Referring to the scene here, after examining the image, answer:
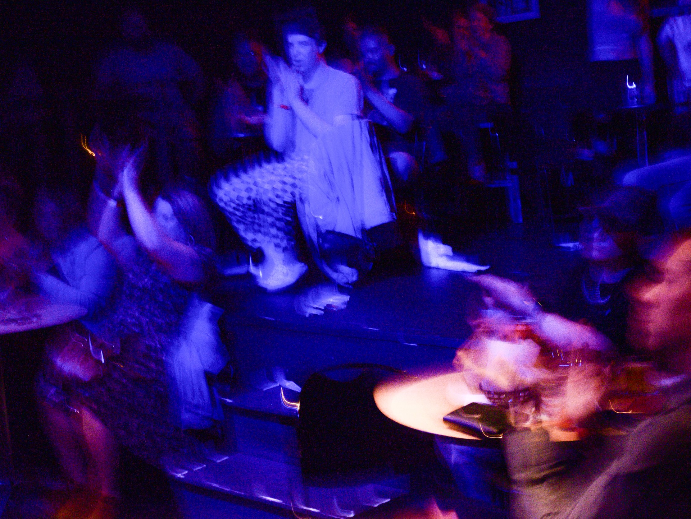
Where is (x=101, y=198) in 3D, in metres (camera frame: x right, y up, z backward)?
(-1.39, 0.34, -3.65)

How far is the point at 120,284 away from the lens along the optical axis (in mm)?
3299

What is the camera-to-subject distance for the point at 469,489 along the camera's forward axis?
2.25 m

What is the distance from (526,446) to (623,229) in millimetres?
1292

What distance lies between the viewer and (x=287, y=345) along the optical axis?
3.33 meters

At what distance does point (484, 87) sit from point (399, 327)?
1.61 meters

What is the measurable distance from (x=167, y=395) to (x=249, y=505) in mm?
700

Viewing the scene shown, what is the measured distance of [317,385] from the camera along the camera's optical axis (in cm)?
251

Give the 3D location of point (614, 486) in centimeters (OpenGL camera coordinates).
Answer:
(50, -42, -119)

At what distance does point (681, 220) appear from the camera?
9.79 ft

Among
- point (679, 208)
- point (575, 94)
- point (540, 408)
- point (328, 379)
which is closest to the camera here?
point (540, 408)

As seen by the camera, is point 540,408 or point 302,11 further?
point 302,11

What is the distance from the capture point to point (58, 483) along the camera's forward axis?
3.80m

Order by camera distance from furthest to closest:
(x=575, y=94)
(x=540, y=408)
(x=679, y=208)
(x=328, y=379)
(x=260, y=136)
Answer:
(x=260, y=136), (x=575, y=94), (x=679, y=208), (x=328, y=379), (x=540, y=408)

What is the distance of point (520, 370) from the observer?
5.43ft

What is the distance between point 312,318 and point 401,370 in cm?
97

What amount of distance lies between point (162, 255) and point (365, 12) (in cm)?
201

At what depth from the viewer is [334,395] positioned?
2.48 m

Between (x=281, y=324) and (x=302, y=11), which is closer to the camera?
(x=281, y=324)

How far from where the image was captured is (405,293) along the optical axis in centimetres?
342

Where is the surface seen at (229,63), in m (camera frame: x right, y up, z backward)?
(-0.79, 1.34, -4.39)

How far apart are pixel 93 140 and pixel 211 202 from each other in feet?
3.08
